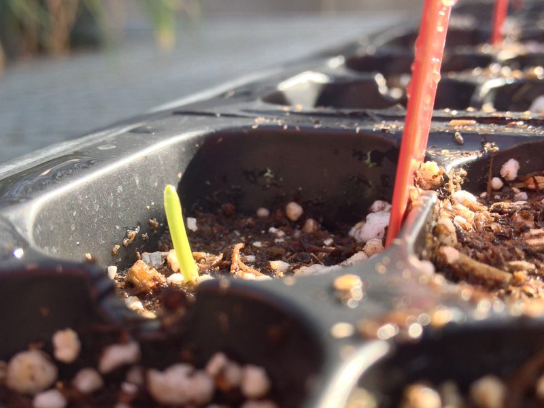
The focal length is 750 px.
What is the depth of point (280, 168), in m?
0.12
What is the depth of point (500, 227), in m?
0.10
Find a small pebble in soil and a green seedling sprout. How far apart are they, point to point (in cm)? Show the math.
Small pebble in soil: at (30, 372), depth ≈ 8.3 cm
Green seedling sprout: at (179, 234), depth ≈ 9.6 cm
Offset in the image plane ≈ 2.1 cm
Depth offset = 9.6 - 8.3 = 1.3 cm
Distance = sqrt(offset in the image plane^2 + depth offset^2) = sqrt(2.1^2 + 1.3^2) = 2.5 cm
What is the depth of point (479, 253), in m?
0.09
